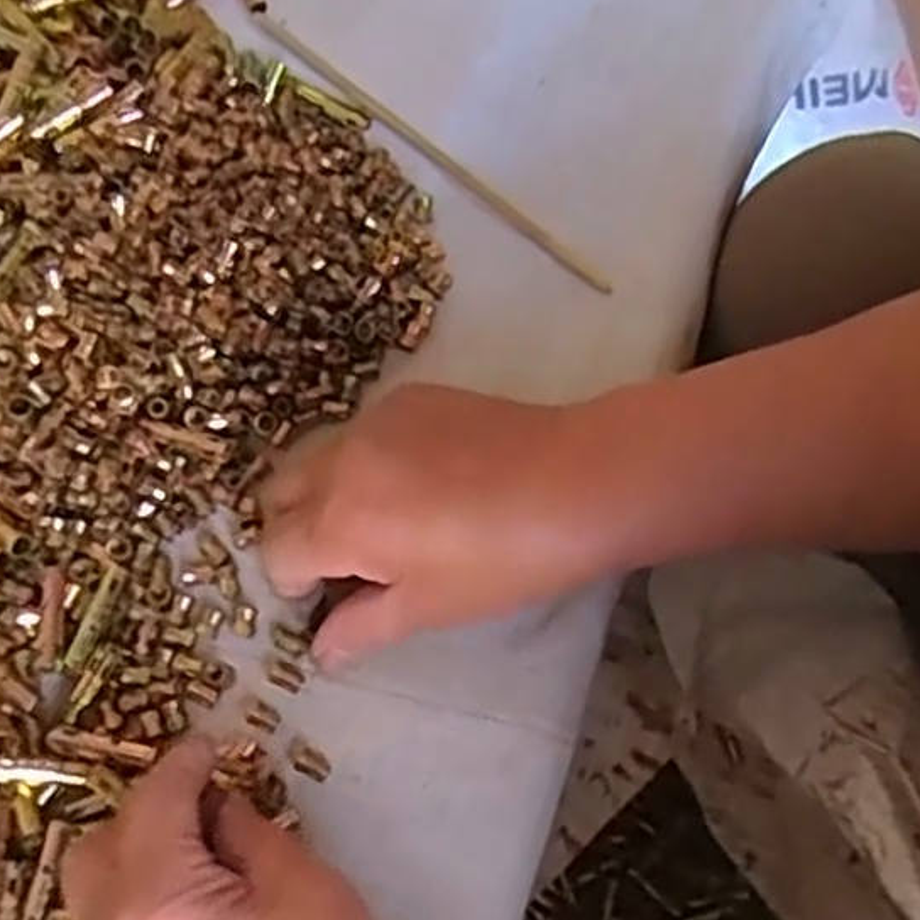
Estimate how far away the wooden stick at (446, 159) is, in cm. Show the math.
Edges: (253, 14), (609, 292)
Physical size ≈ 20.7 cm
Size in the image = √((609 - 253)² + (292 - 14)²) = 452 px
Focal length ≈ 1110 px
Distance from the camera = focal length × physical size / size in the image = 1110 × 20.7 / 452 = 50.8 cm
